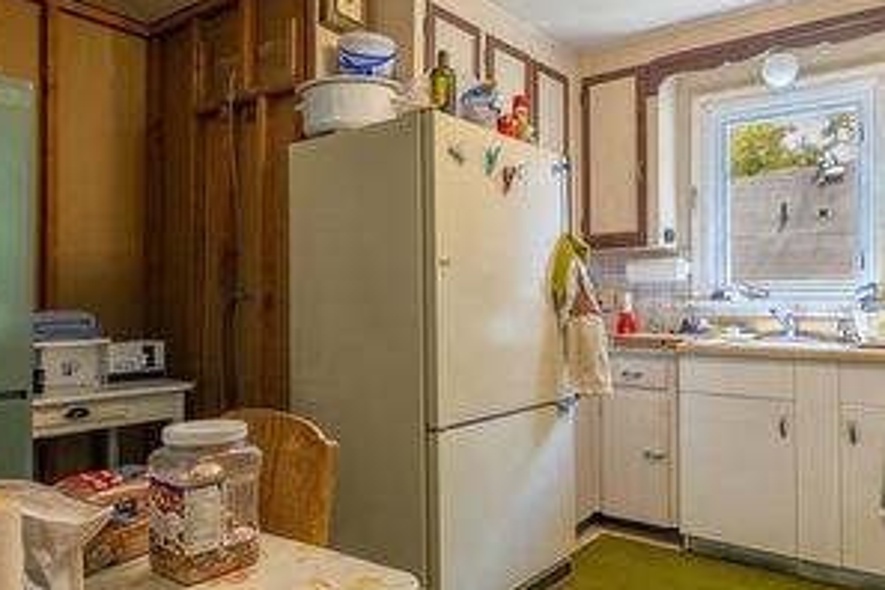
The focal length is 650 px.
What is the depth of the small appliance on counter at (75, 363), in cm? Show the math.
Endpoints: (33, 368), (109, 368)
Real span ≈ 27.1 cm
Apparent span = 109 - 33 = 76 px
Depth = focal length × real span / apparent span = 650 × 27.1 / 76 = 231.8 cm
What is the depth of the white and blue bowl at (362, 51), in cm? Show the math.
Endpoints: (335, 53), (397, 53)
Real span ≈ 20.9 cm
Apparent span = 397 - 335 = 62 px
Depth = focal length × real span / apparent span = 650 × 20.9 / 62 = 219.1 cm
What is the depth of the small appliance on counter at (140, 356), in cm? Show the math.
Endpoints: (106, 358), (166, 358)
Real span ≈ 24.1 cm
Apparent span = 166 - 106 = 60 px
Depth = focal length × real span / apparent span = 650 × 24.1 / 60 = 261.1 cm
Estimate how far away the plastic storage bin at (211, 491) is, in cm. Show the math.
Endpoints: (204, 418), (204, 581)
Real span ≈ 21.8 cm
Apparent span = 581 - 418 = 163 px
Depth = focal length × real span / apparent span = 650 × 21.8 / 163 = 86.9 cm
